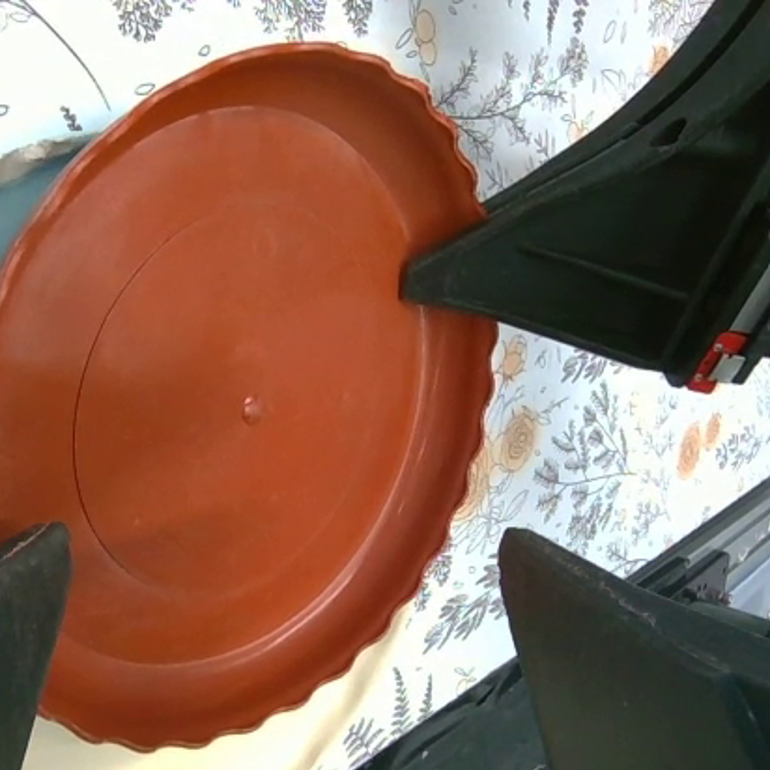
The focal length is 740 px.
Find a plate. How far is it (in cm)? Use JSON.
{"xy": [206, 384], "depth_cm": 18.4}
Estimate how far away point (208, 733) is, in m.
0.195
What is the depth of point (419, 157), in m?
0.200
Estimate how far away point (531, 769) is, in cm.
40.7
